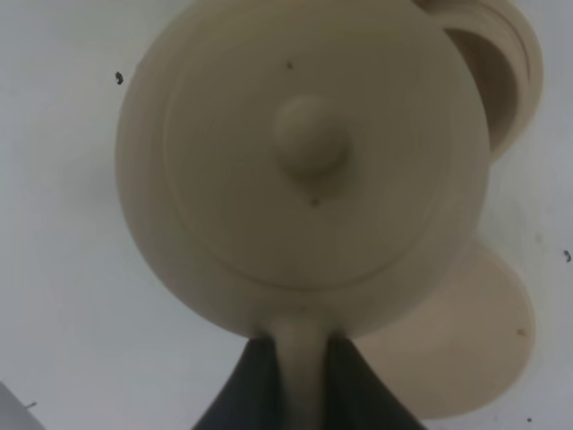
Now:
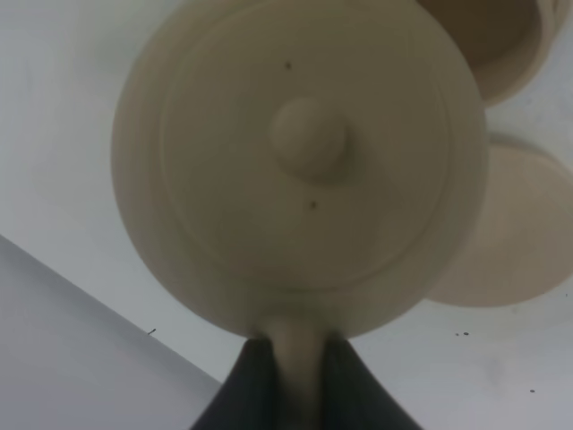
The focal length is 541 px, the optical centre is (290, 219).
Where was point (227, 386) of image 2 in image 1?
on the gripper
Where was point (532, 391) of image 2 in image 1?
out of view
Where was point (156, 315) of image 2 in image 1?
[28, 389]
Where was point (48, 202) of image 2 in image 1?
out of view
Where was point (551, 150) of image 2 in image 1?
[497, 255]
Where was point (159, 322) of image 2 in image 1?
[30, 398]
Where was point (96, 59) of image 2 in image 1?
[48, 74]
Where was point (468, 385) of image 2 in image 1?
out of view
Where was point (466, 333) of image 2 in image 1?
out of view
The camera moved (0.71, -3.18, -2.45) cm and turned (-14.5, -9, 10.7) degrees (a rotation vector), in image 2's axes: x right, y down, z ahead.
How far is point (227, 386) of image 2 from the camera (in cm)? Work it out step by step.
In image 1: it moves with the camera, so can't triangulate
Depth by eye ≈ 9.6 cm
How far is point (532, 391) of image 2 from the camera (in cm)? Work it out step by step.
In image 1: out of view, so can't triangulate
Depth by eye ≈ 35.0 cm
